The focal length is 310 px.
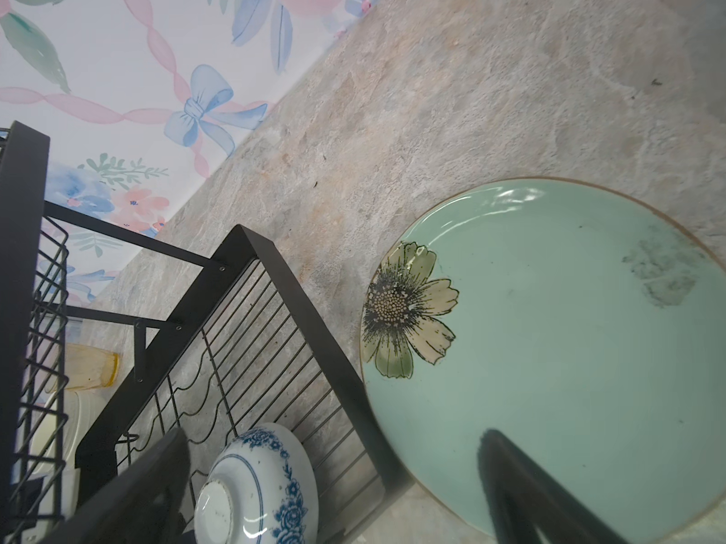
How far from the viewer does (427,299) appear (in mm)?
240

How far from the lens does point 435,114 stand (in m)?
0.313

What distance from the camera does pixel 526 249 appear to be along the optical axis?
0.212 meters

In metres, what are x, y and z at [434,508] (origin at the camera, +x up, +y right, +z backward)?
(-0.160, 0.050, -0.226)

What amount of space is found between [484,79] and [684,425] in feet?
0.896

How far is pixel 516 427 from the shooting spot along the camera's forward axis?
20.0cm

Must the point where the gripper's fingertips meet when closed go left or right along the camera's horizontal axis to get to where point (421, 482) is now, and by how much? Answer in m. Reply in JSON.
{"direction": "right", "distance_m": 0.046}

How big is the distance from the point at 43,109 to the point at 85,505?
0.602m

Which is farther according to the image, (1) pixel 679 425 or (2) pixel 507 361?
(2) pixel 507 361

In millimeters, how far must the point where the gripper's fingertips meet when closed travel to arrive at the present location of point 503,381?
155

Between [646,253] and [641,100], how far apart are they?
11.8 cm

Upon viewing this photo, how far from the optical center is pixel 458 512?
183 mm

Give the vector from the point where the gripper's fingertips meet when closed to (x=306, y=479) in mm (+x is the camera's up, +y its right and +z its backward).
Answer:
(-103, -36, -144)

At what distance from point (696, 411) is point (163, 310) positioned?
61.6 centimetres

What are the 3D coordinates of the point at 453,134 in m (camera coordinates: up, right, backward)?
(0.121, 0.082, -0.297)

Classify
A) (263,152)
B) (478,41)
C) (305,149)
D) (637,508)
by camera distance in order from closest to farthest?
(637,508)
(478,41)
(305,149)
(263,152)

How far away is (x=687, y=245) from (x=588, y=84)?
146 mm

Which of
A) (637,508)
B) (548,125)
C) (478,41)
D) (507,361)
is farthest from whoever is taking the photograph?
(478,41)

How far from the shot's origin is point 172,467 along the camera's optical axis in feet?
0.261

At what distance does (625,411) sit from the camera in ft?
0.571

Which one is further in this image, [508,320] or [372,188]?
[372,188]

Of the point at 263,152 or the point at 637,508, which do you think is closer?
the point at 637,508

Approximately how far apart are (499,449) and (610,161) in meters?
0.224

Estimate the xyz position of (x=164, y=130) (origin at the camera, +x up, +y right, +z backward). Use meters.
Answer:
(0.223, -0.337, -0.484)

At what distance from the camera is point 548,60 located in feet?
0.879

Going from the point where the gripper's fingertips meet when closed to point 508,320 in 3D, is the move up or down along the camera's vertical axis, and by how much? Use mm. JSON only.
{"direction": "up", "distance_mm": 20}

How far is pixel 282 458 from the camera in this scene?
0.237 m
